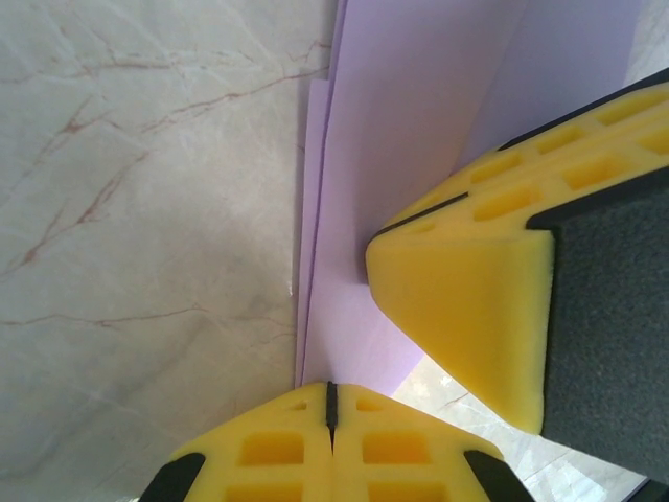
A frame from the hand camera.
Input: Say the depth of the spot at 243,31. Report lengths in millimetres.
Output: The depth is 61 millimetres.
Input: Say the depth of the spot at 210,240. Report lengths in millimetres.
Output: The depth is 68 millimetres.
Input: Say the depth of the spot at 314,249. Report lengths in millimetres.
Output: The depth is 80 millimetres.
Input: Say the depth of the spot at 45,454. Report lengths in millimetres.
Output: The depth is 64 millimetres.
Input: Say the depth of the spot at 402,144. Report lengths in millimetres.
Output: The depth is 84 millimetres.
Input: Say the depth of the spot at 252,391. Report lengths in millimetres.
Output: The depth is 82 millimetres.
